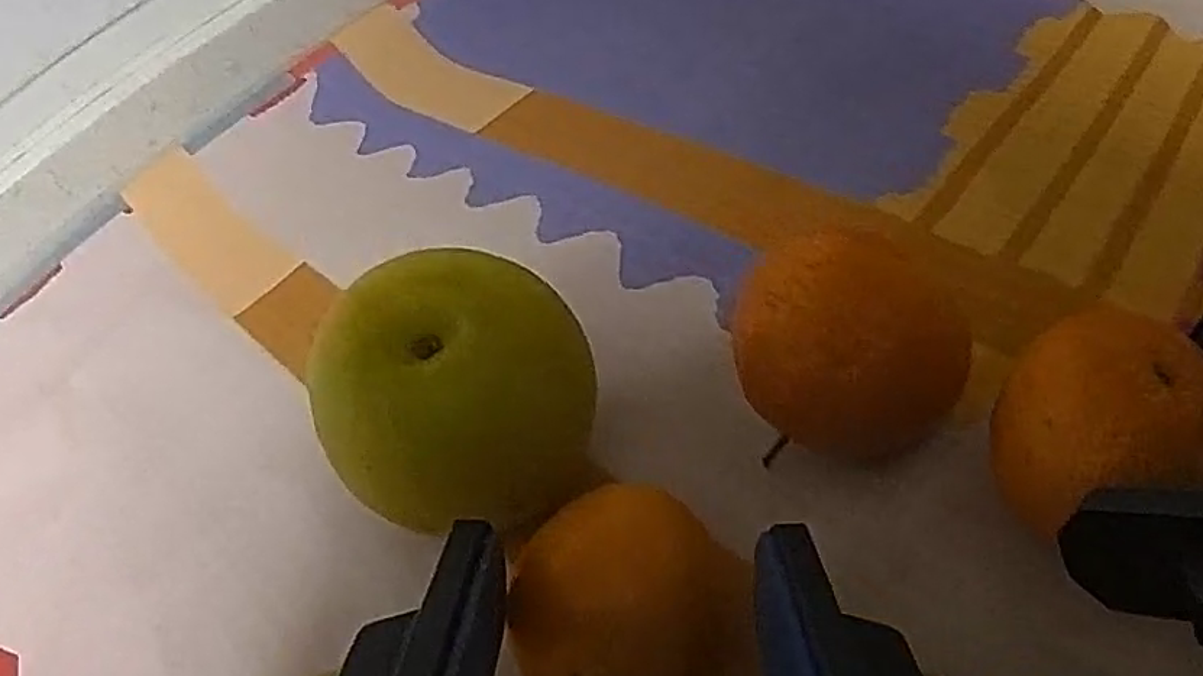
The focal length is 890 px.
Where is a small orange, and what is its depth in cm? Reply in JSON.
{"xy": [611, 597], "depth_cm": 11.6}
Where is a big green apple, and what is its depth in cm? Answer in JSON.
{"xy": [450, 384], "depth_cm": 13.1}
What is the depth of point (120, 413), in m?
0.201
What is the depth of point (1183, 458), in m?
0.106
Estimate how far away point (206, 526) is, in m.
0.171
